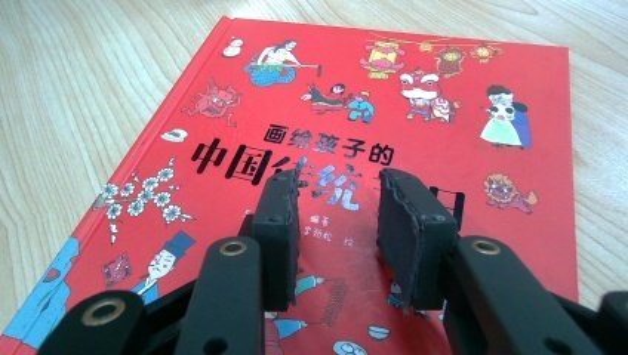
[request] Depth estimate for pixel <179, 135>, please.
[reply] approx. 14.6 centimeters
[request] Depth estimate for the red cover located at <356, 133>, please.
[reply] approx. 13.2 centimeters
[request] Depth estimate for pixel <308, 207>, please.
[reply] approx. 11.9 centimeters
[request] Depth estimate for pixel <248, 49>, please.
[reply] approx. 16.8 centimeters
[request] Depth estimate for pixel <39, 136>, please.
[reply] approx. 17.5 centimeters
